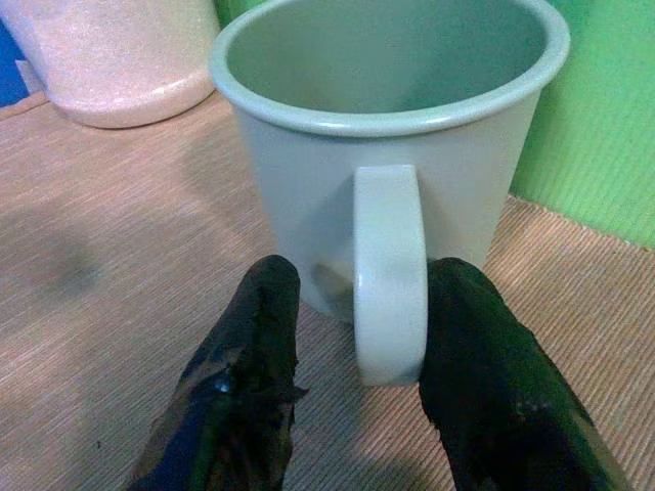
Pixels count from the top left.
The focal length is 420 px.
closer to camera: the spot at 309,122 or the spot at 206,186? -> The spot at 309,122.
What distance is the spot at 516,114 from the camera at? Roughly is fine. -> Approximately 9cm.
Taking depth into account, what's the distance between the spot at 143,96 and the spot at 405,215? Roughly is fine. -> Approximately 20cm.
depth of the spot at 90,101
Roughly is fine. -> Approximately 23cm.
